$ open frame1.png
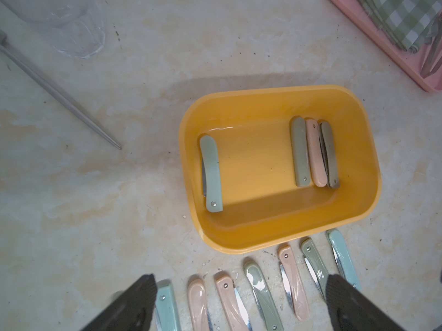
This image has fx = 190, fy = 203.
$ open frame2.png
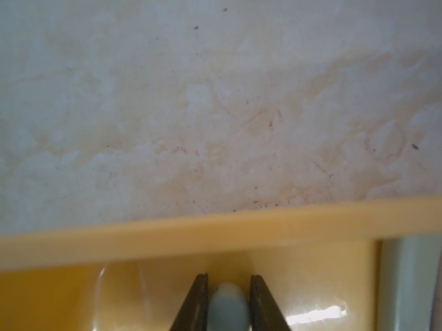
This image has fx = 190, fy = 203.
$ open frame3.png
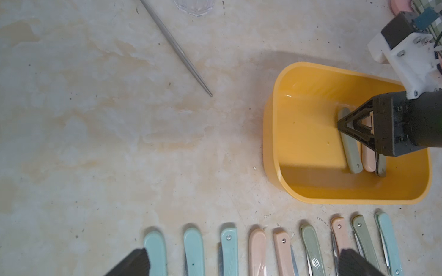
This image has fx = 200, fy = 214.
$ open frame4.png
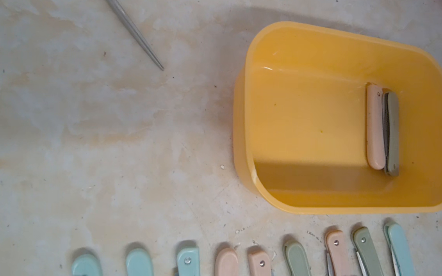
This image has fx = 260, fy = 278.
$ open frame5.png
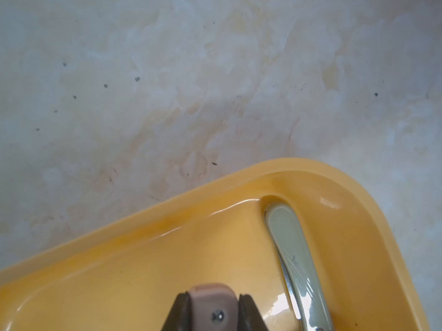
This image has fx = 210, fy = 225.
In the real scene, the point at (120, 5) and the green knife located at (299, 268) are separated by 20.1 cm, point to point.
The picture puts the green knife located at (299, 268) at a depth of 13.4 cm.
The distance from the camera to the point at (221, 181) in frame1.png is 25.2 cm.
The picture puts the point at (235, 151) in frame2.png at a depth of 9.0 cm.
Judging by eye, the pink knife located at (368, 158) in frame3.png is 30.1 cm from the camera.
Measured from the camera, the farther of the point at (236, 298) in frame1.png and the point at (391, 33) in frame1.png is the point at (391, 33) in frame1.png.
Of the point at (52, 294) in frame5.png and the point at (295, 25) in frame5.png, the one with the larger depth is the point at (295, 25) in frame5.png.
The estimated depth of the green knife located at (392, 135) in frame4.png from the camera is 33.4 cm.
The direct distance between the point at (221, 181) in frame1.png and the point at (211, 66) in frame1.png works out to 15.8 cm.
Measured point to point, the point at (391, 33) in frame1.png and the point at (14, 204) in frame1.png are 61.0 cm apart.
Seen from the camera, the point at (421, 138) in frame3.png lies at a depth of 19.3 cm.
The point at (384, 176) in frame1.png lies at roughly 30.5 cm from the camera.
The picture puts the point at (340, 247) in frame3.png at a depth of 27.7 cm.
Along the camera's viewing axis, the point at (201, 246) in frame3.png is 24.7 cm out.
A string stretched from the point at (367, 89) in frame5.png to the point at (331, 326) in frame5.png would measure 15.6 cm.
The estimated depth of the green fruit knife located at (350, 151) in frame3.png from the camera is 29.8 cm.
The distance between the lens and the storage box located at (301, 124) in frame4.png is 30.8 cm.
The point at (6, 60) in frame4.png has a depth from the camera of 22.3 cm.
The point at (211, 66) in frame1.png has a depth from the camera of 27.5 cm.
